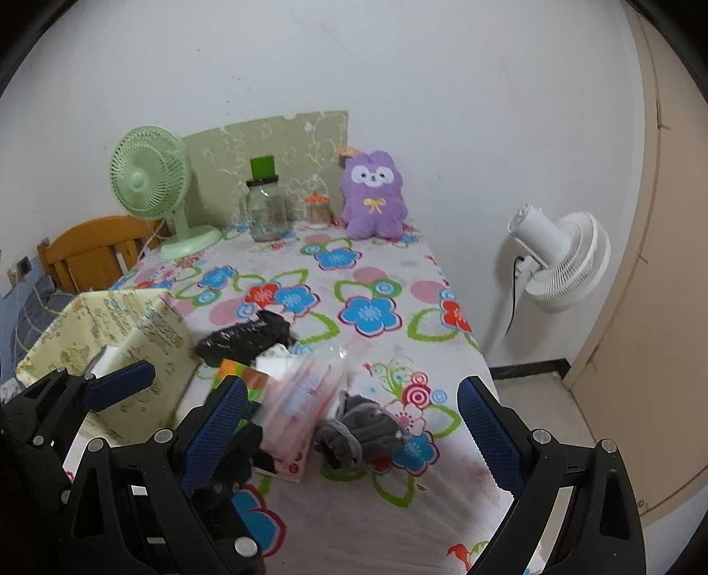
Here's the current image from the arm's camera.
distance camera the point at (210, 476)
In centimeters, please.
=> approx. 7.1 cm
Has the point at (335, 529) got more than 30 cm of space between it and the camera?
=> no
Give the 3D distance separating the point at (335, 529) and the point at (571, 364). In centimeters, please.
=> approx. 143.8 cm
